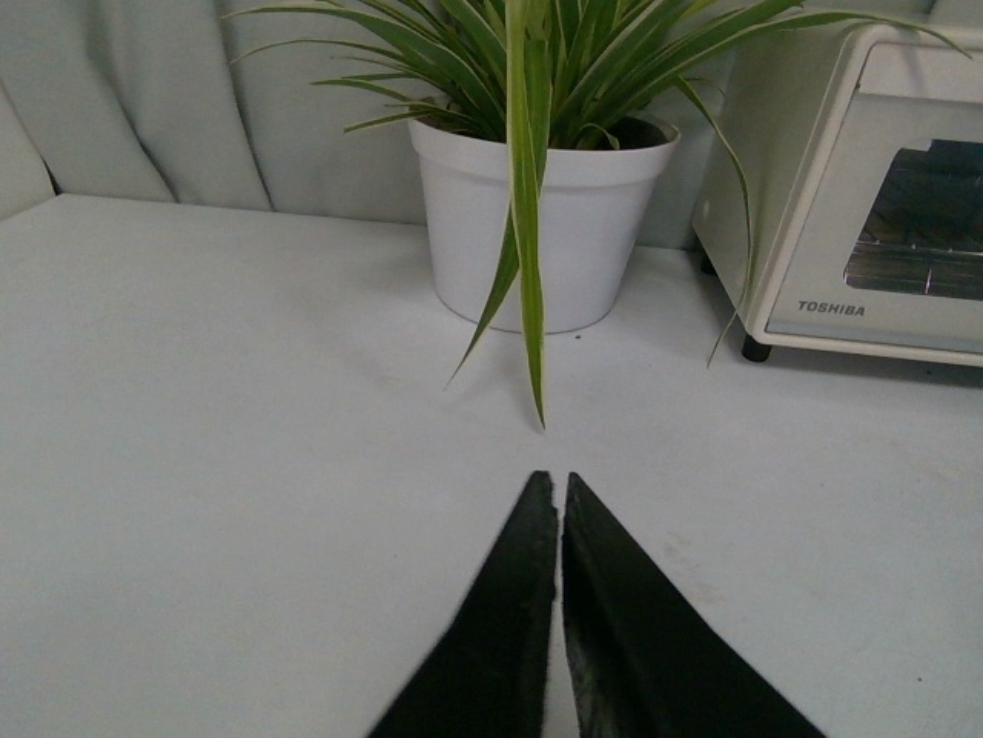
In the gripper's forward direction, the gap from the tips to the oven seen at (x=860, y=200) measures 0.26 m.
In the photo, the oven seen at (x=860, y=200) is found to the right of the gripper.
